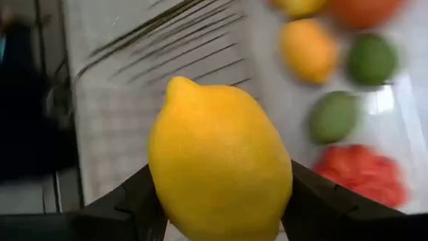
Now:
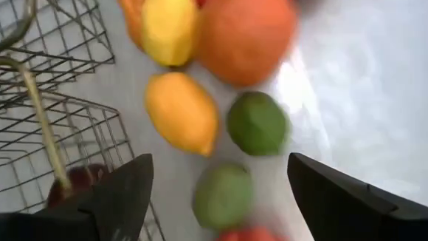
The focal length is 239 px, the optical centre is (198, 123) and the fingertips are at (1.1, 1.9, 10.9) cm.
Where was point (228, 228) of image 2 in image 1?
[333, 143]
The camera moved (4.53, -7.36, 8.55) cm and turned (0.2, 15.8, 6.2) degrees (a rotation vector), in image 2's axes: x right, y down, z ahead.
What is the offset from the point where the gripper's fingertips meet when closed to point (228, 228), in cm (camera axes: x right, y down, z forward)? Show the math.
Match in image 1: (333, 143)
Lens distortion: small
Without the rotation = (333, 143) rotated by (-0.2, -15.8, -6.2) degrees = (257, 132)
Disparity in y = 132 - 228 = -96 px
Pixels from centre = 132 - 123 = 9 px
Depth = (focal length · move down - pixels from centre · move ahead) / disparity = (239 · (-7.36) - 9 · 8.55) / (-96) = (-1759.04 - 76.95) / (-96) = -1835.99 / (-96) = 19.1 cm
Right of the camera = (x - centre x) · depth / focal length = (228 - 198) · 19.1 / 239 = 2.4 cm
Down from the camera = (y - centre y) · depth / focal length = (228 - 123) · 19.1 / 239 = 8.4 cm
Offset = (right, down, depth) - fingertips = (2.4, 8.4, 19.1) - (1.1, 1.9, 10.9) = (1.3, 6.5, 8.2) cm
If I closed now, would that point be between the fingertips? no
